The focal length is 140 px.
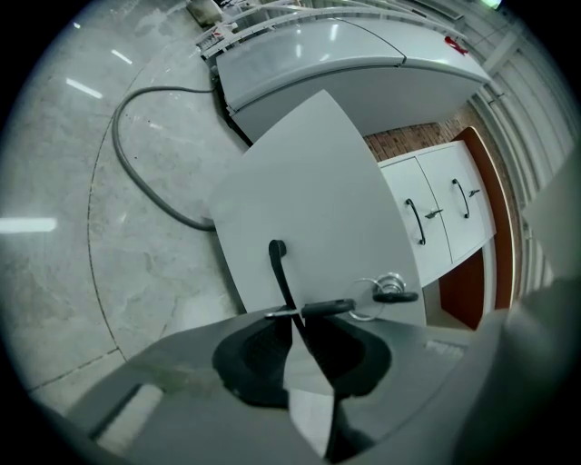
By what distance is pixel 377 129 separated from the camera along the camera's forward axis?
0.643 metres

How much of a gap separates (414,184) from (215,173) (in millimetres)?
446

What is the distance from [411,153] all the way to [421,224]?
0.600 feet

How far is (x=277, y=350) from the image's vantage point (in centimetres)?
8.0

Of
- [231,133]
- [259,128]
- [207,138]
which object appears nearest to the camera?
[207,138]

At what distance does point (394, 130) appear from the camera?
698mm

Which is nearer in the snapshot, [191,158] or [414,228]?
[191,158]

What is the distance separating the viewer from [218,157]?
262 millimetres

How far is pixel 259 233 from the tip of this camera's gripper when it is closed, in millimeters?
70

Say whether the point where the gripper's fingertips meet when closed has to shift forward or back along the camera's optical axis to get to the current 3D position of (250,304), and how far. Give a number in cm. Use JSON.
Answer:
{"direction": "forward", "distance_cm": 2.7}

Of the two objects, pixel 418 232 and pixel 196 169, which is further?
pixel 418 232

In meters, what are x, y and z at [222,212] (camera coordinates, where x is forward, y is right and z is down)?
(0.148, -0.084, -0.027)

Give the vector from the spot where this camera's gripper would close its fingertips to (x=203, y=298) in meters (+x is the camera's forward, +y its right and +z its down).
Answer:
(0.020, -0.110, 0.017)

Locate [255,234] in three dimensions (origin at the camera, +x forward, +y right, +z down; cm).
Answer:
(12.6, -3.7, -0.1)

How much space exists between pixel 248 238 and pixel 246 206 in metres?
0.031

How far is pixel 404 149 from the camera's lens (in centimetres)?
69.6

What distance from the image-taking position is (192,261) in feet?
0.443

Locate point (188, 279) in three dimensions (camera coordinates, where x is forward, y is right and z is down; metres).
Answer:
(0.121, -0.114, 0.047)

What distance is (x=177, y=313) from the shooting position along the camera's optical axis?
0.095 meters

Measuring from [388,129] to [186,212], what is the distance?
1.122 metres

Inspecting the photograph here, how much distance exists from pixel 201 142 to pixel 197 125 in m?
0.051

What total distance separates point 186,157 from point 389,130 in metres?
1.176

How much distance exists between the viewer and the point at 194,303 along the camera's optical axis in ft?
0.381

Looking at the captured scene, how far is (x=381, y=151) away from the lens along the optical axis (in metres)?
0.731

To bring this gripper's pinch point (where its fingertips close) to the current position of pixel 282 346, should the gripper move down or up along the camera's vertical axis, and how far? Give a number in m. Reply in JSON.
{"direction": "down", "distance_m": 0.032}

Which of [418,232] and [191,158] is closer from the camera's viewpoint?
[191,158]

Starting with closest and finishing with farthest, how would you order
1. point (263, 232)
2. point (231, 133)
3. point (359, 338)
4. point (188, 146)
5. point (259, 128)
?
point (359, 338), point (263, 232), point (188, 146), point (231, 133), point (259, 128)
